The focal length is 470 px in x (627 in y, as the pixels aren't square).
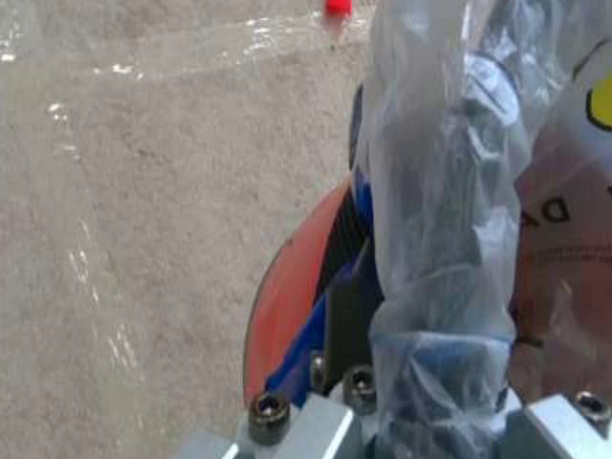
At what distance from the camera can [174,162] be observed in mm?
534

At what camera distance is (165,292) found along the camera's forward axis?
0.498 meters

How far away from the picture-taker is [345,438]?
83 mm

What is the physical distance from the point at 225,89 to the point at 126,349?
0.831 feet

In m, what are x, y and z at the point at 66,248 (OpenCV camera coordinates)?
(-0.226, 0.014, 0.469)

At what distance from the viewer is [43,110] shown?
48.9cm

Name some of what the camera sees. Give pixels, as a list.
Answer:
- clear liner (448,214)

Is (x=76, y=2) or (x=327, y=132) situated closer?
(x=76, y=2)

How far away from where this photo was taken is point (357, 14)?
2.317ft

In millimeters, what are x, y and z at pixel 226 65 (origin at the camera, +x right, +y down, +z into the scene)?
(-94, -148, 590)

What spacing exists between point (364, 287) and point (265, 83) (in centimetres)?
51.4

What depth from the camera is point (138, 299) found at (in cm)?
48.5

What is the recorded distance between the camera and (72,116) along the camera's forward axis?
0.500 m

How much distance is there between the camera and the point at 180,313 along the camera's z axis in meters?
0.499

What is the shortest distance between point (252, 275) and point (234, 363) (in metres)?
0.078

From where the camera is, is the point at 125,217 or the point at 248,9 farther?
the point at 248,9

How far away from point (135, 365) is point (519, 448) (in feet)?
1.451

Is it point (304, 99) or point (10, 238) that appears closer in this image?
point (10, 238)
